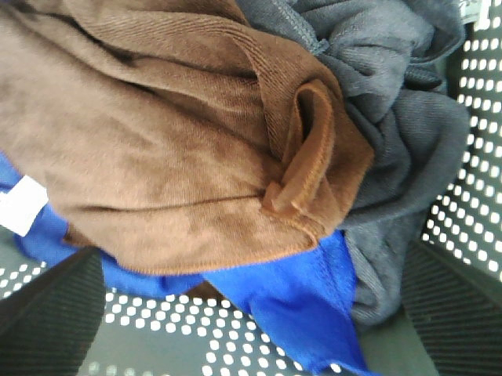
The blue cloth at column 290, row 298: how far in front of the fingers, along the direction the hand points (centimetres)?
For the fingertips to be even with the blue cloth at column 290, row 298, the arm must advance 9.9 centimetres.
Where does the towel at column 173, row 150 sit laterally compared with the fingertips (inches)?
The left-right offset of the towel at column 173, row 150 with respect to the end effector is 1.6 inches left.
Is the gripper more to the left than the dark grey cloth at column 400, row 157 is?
Yes
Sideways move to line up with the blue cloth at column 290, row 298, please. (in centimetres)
The sideways correction needed to align the end effector with the blue cloth at column 290, row 298 is 2.8 centimetres right.
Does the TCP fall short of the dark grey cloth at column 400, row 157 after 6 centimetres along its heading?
Yes
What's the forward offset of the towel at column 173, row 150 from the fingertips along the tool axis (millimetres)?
The fingertips would come level with the towel at column 173, row 150 after a forward move of 107 millimetres.
